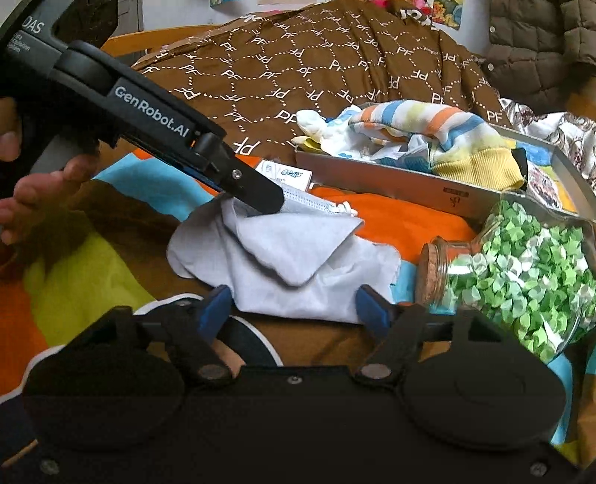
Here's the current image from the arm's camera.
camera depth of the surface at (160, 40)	66.7 centimeters
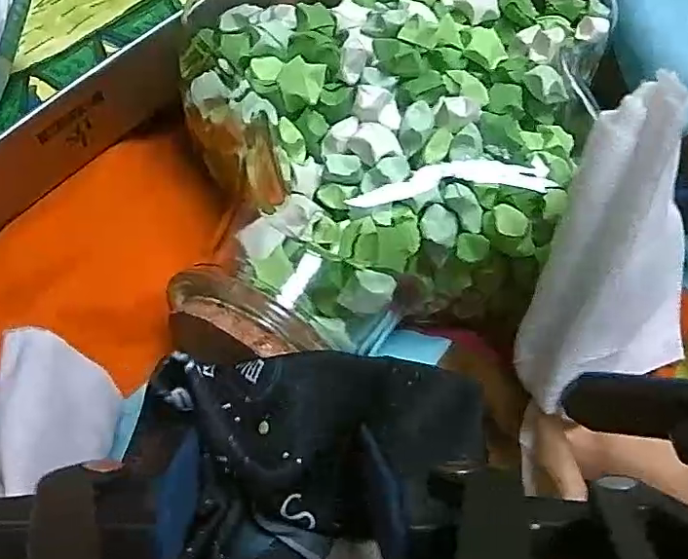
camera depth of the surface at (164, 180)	23.3 centimeters
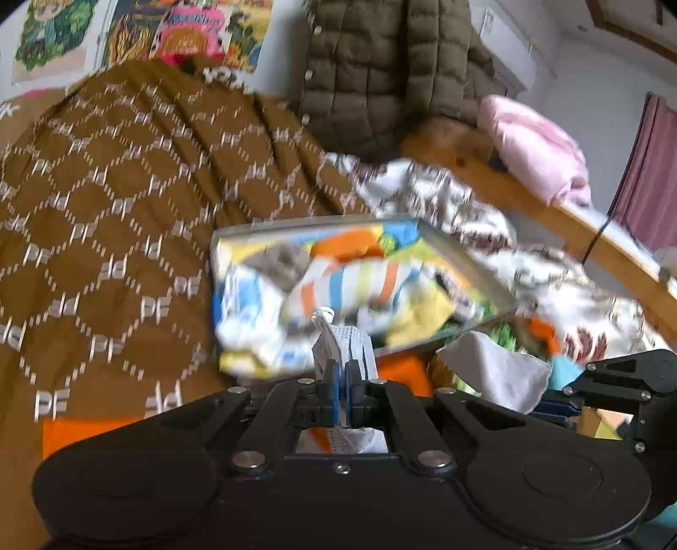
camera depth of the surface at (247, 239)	44.0 centimeters
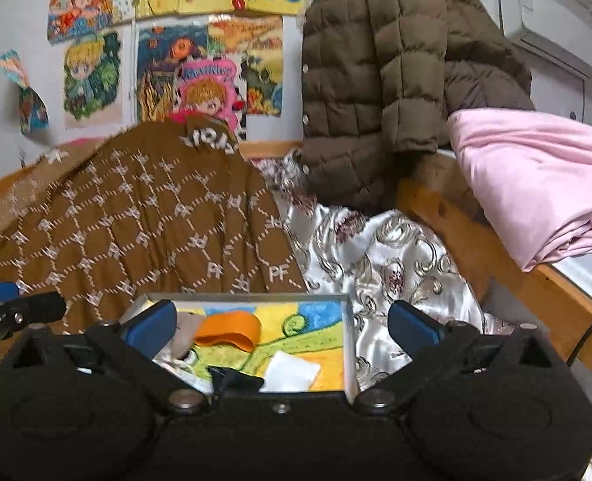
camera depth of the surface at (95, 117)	91.9 centimeters
